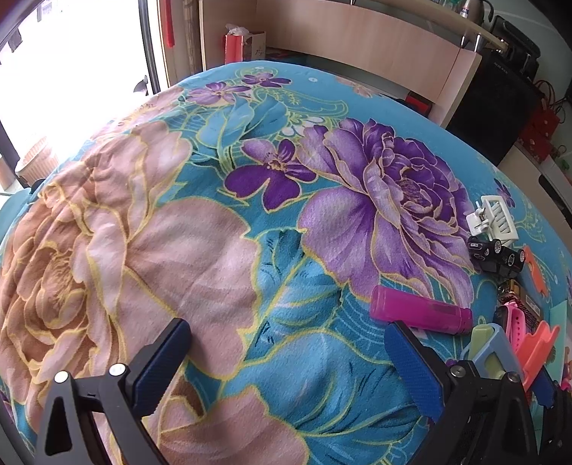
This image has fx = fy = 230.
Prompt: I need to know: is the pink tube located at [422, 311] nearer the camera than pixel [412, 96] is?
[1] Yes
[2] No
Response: [1]

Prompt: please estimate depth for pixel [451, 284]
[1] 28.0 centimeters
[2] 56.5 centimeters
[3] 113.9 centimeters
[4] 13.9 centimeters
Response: [4]

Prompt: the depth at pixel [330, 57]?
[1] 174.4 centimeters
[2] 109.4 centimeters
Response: [2]

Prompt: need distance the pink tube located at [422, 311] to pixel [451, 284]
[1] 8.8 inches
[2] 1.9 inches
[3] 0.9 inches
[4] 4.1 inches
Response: [2]

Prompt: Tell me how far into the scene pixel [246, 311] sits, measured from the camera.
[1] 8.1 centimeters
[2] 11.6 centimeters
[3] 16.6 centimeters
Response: [2]

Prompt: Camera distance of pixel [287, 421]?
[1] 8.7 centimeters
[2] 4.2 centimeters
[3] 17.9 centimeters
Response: [1]

